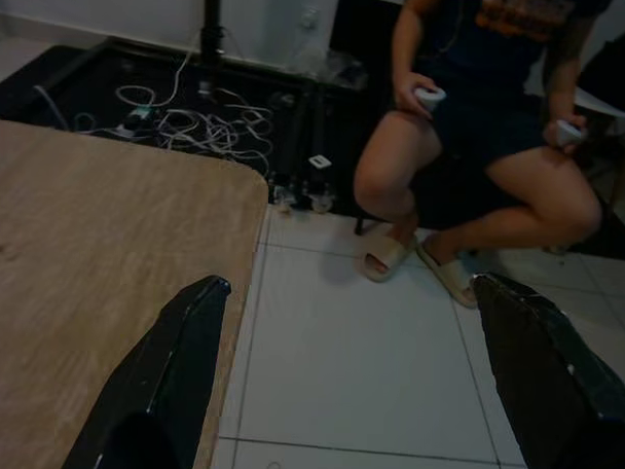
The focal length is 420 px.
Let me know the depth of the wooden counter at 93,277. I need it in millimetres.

I'd say 209 millimetres.

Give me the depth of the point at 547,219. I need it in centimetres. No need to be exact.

97 centimetres, roughly.

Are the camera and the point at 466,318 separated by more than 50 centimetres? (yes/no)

Yes

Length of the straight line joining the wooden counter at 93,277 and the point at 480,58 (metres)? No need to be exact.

Roughly 1.02 metres.

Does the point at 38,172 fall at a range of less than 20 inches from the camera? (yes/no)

Yes

